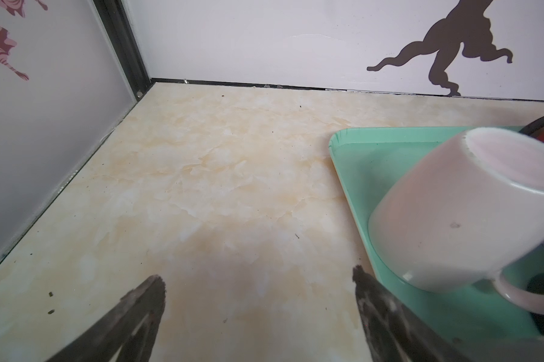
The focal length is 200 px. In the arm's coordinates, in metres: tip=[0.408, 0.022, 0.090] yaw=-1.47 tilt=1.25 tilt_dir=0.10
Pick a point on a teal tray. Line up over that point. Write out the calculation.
Teal tray: pixel (373, 155)
Going straight down, the gripper lands at: (255, 325)
Error right in the picture ≈ 0.157 m
Error up in the picture ≈ 0.172 m
Picture right, in the arm's axes = (cos(yaw), sin(yaw)) = (cos(-1.47), sin(-1.47)) = (0.101, -0.995)
Picture up, in the arm's axes = (-sin(yaw), cos(yaw)) = (0.995, 0.101)
Move = error right × picture right + error up × picture up = 0.157 × (0.101, -0.995) + 0.172 × (0.995, 0.101) = (0.187, -0.139) m
New position = tip + move = (0.408, 0.022) + (0.187, -0.139) = (0.595, -0.117) m
Distance to move = √(0.187² + (-0.139)²) = 0.233 m
Lined up before the move (within 0.02 m)? 0.233 ≥ 0.02, so no
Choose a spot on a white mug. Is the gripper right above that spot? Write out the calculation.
White mug: pixel (456, 221)
Going straight down, the gripper lands at: (255, 325)
Error right in the picture ≈ 0.124 m
Error up in the picture ≈ 0.036 m
Picture right, in the arm's axes = (cos(yaw), sin(yaw)) = (cos(-1.47), sin(-1.47)) = (0.101, -0.995)
Picture up, in the arm's axes = (-sin(yaw), cos(yaw)) = (0.995, 0.101)
Move = error right × picture right + error up × picture up = 0.124 × (0.101, -0.995) + 0.036 × (0.995, 0.101) = (0.048, -0.120) m
New position = tip + move = (0.408, 0.022) + (0.048, -0.120) = (0.456, -0.098) m
Distance to move = √(0.048² + (-0.120)²) = 0.129 m
Lined up (within 0.02 m)? 0.129 ≥ 0.02, so no
